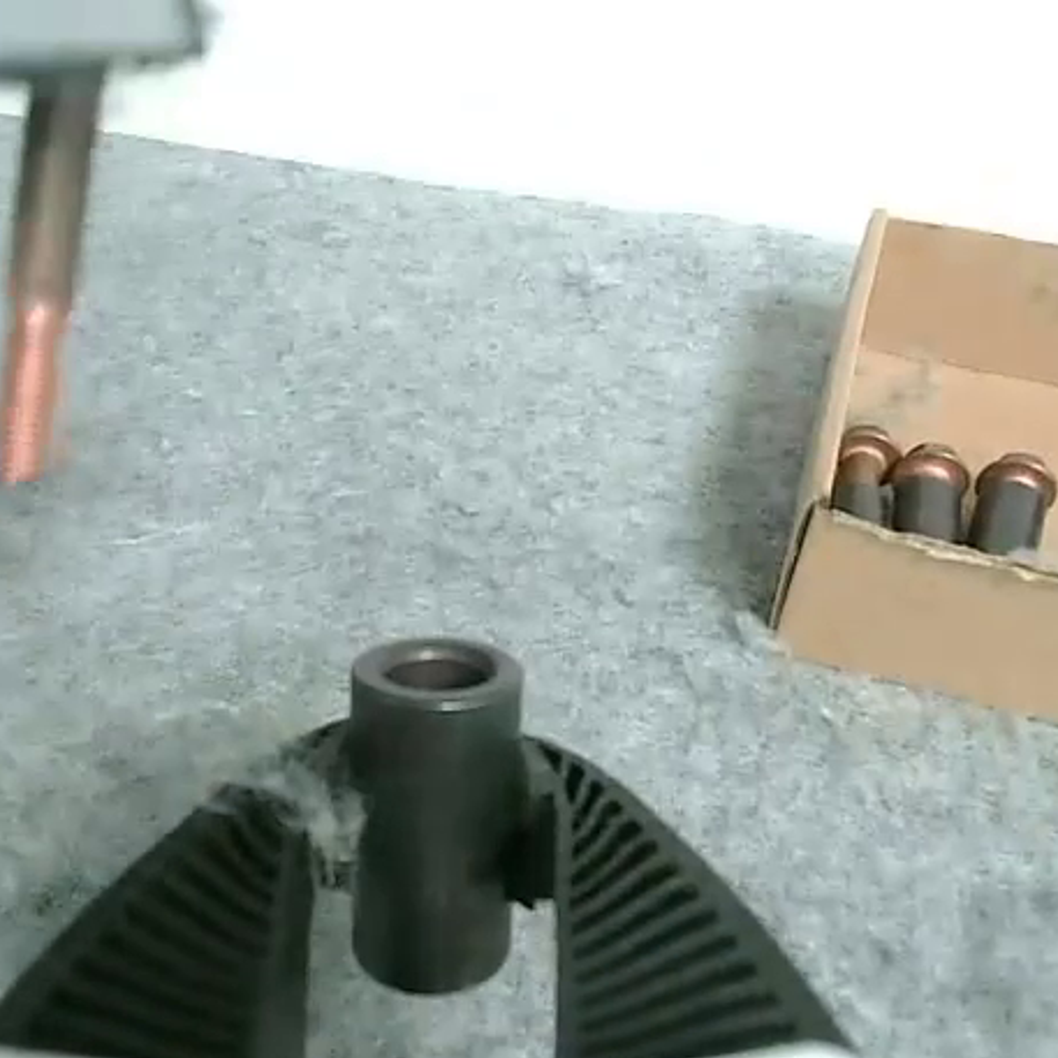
- the dark sleeve size along longest axis: 0.04 metres
- the dark sleeve range from camera: 0.11 metres
- the dark sleeve grasp width: 0.02 metres
- the bolt observed depth: 0.16 metres
